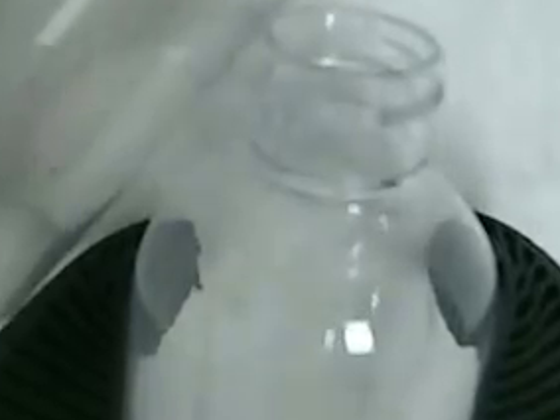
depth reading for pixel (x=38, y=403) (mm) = 97
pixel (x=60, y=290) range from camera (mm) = 113
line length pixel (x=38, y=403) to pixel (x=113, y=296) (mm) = 19
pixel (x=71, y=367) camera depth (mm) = 102
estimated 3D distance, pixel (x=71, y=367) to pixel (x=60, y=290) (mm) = 14
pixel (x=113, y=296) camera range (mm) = 112
